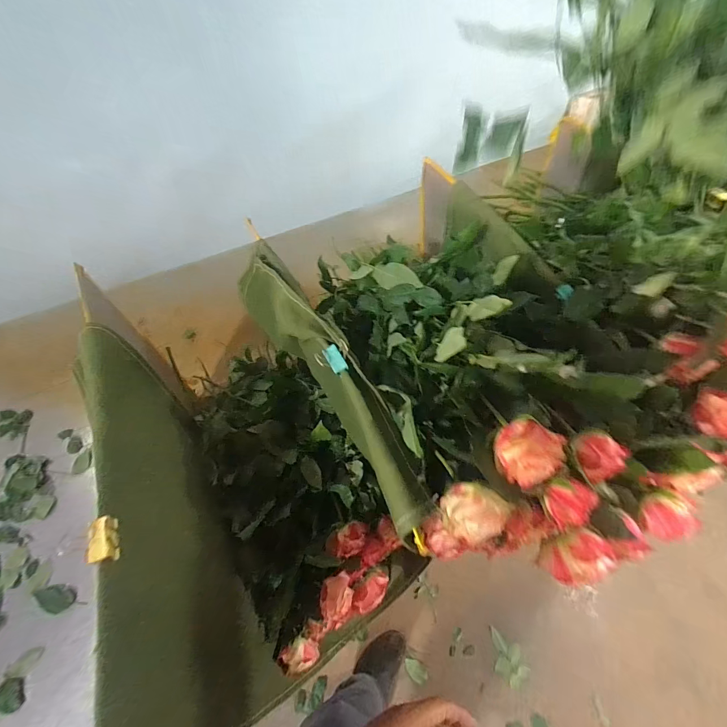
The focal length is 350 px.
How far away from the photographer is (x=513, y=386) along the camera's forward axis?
0.34 metres

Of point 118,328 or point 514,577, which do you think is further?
point 514,577

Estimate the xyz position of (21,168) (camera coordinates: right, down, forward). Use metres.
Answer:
(-0.395, -0.226, 0.406)

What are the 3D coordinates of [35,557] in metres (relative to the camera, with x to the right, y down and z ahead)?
(-0.563, 0.333, 0.608)

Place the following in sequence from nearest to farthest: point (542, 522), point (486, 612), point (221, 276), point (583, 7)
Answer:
1. point (542, 522)
2. point (583, 7)
3. point (221, 276)
4. point (486, 612)

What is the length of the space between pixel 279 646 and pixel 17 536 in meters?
0.54

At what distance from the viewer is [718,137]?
12.27 inches

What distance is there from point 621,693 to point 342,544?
46.80 inches

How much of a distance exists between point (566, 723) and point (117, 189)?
1.71m

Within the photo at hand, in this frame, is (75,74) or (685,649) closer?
(75,74)

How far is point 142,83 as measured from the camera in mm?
667

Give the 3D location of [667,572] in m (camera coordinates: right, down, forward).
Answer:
(1.001, 0.688, 1.159)

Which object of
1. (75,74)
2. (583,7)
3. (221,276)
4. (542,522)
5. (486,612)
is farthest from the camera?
(486,612)

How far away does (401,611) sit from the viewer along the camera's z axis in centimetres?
115.1

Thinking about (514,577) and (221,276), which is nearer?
(221,276)

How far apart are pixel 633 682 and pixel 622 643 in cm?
9.2

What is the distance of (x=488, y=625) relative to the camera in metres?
1.13

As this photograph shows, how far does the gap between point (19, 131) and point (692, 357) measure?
2.559 ft

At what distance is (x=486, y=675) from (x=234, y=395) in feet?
3.75

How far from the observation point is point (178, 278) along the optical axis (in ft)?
2.86

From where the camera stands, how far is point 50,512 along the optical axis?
0.64m

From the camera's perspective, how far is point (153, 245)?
2.515ft

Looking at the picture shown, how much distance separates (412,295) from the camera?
1.533 feet
